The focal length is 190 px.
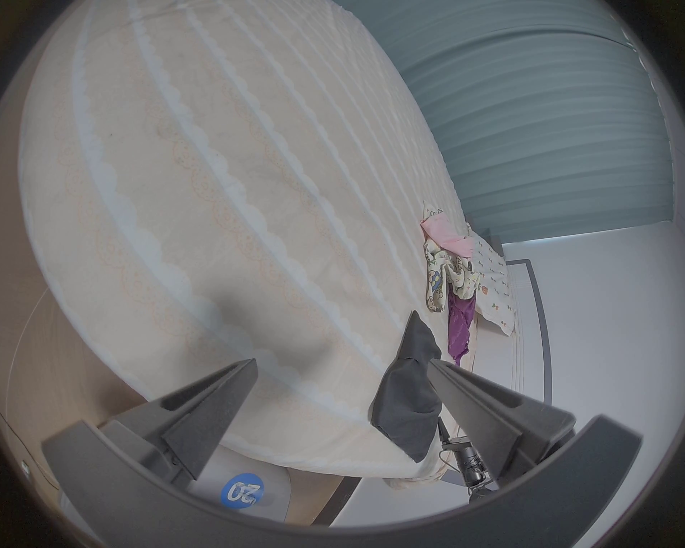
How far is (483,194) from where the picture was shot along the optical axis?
4.085 feet

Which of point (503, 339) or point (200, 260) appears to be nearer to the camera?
point (200, 260)

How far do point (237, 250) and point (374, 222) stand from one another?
7.69 inches

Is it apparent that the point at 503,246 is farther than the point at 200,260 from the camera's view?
Yes

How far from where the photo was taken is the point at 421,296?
372 millimetres

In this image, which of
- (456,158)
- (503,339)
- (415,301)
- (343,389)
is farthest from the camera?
(456,158)

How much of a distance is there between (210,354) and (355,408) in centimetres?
18.0

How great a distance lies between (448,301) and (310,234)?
21.46 inches

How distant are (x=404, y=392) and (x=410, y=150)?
1.907 ft

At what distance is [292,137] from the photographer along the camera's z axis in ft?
0.561

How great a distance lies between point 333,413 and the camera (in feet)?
0.570

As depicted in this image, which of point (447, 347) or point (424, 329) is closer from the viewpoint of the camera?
point (424, 329)

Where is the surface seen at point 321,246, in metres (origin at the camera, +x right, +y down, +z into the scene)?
(-0.021, -0.028, 0.188)

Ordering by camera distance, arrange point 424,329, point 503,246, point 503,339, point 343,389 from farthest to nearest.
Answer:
1. point 503,246
2. point 503,339
3. point 424,329
4. point 343,389

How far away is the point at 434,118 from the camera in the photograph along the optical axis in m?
1.035

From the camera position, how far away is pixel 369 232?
253mm

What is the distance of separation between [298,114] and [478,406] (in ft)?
0.947

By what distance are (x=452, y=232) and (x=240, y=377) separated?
49.6 centimetres

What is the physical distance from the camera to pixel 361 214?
0.244 meters

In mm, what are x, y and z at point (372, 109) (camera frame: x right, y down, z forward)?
(66, -361, 324)

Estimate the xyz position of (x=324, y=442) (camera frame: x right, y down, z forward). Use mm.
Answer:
(-19, 185, 161)

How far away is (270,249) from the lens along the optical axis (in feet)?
0.483

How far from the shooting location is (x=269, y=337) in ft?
0.452
